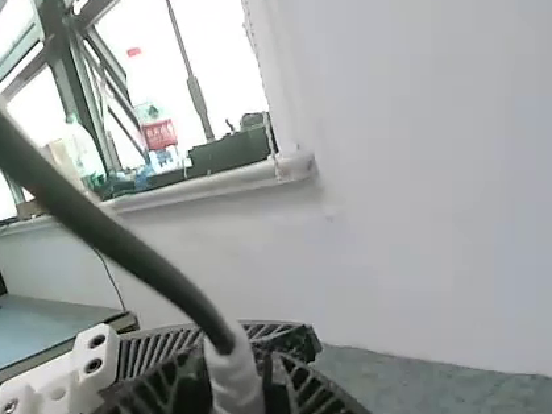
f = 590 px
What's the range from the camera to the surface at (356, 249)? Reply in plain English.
The z-distance from the camera to the surface at (356, 249) is 741 mm.
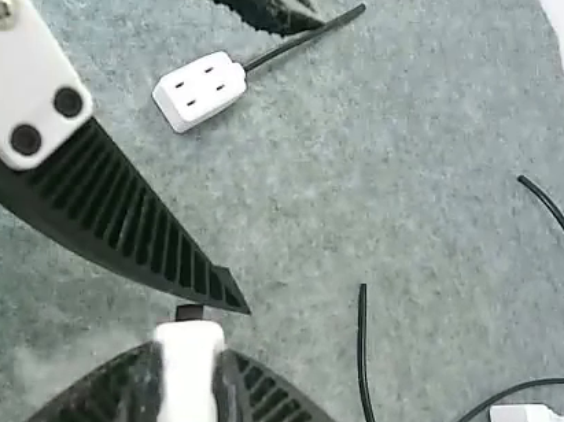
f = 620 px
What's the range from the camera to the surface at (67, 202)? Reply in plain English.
The z-distance from the camera to the surface at (67, 202) is 119 mm.
